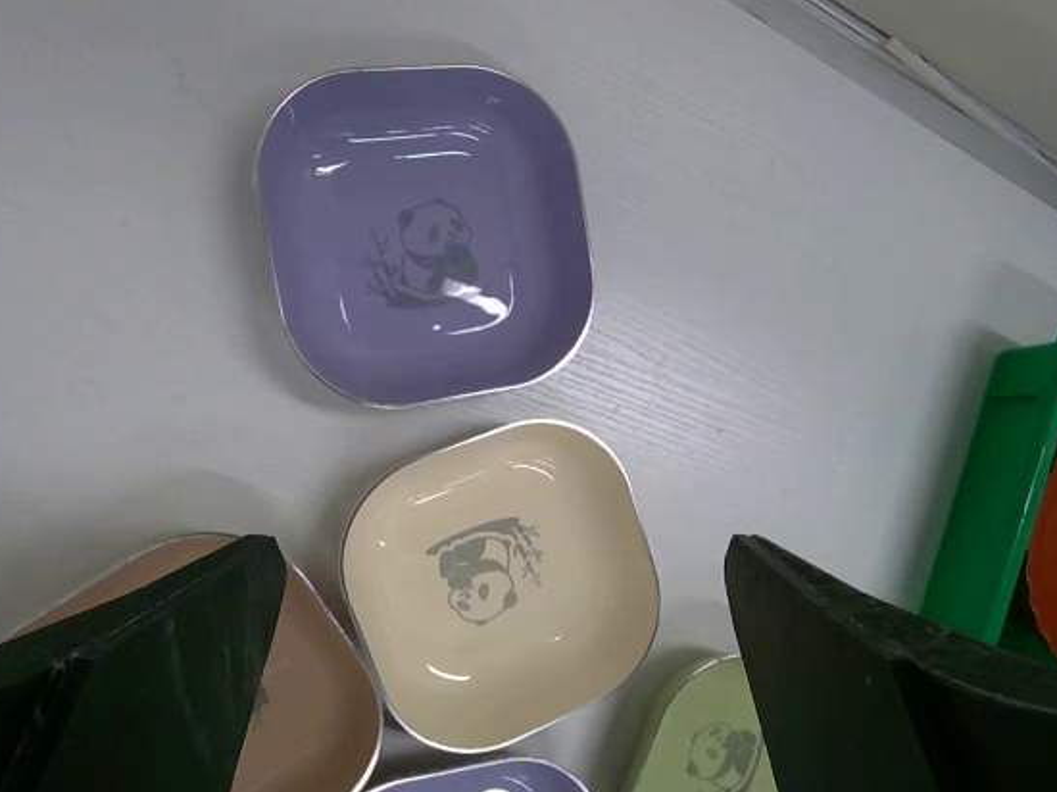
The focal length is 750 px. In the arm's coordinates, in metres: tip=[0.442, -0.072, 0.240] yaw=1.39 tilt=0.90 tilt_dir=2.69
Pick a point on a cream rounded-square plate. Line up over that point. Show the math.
Cream rounded-square plate: pixel (500, 577)
Spot straight below the gripper: (374, 491)
Gap right in the picture ≈ 0.066 m
Gap up in the picture ≈ -0.047 m
Picture right, in the arm's axes = (cos(yaw), sin(yaw)) = (cos(1.39), sin(1.39)) = (0.180, 0.984)
Picture up, in the arm's axes = (-sin(yaw), cos(yaw)) = (-0.984, 0.180)
Move = gap right × picture right + gap up × picture up = 0.066 × (0.180, 0.984) + (-0.047) × (-0.984, 0.180) = (0.058, 0.056) m
Goal = tip + move = (0.442, -0.072) + (0.058, 0.056) = (0.500, -0.016) m
Length of the move = √(0.058² + 0.056²) = 0.081 m
Lined up before the move (within 0.02 m)? 0.081 ≥ 0.02, so no
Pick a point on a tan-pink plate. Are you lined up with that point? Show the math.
Tan-pink plate: pixel (318, 721)
Spot straight below the gripper: (374, 491)
Gap right in the picture ≈ -0.025 m
Gap up in the picture ≈ -0.109 m
Picture right, in the arm's axes = (cos(yaw), sin(yaw)) = (cos(1.39), sin(1.39)) = (0.180, 0.984)
Picture up, in the arm's axes = (-sin(yaw), cos(yaw)) = (-0.984, 0.180)
Move = gap right × picture right + gap up × picture up = -0.025 × (0.180, 0.984) + (-0.109) × (-0.984, 0.180) = (0.103, -0.044) m
Goal = tip + move = (0.442, -0.072) + (0.103, -0.044) = (0.545, -0.116) m
Length of the move = √(0.103² + (-0.044)²) = 0.112 m
Lined up (within 0.02 m)? 0.112 ≥ 0.02, so no
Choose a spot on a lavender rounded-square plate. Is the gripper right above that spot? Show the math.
Lavender rounded-square plate: pixel (419, 187)
Spot straight below the gripper: (374, 491)
Gap right in the picture ≈ 0.025 m
Gap up in the picture ≈ 0.142 m
Picture right, in the arm's axes = (cos(yaw), sin(yaw)) = (cos(1.39), sin(1.39)) = (0.180, 0.984)
Picture up, in the arm's axes = (-sin(yaw), cos(yaw)) = (-0.984, 0.180)
Move = gap right × picture right + gap up × picture up = 0.025 × (0.180, 0.984) + 0.142 × (-0.984, 0.180) = (-0.135, 0.050) m
Goal = tip + move = (0.442, -0.072) + (-0.135, 0.050) = (0.307, -0.022) m
Length of the move = √((-0.135)² + 0.050²) = 0.144 m
Lined up (within 0.02 m)? 0.144 ≥ 0.02, so no
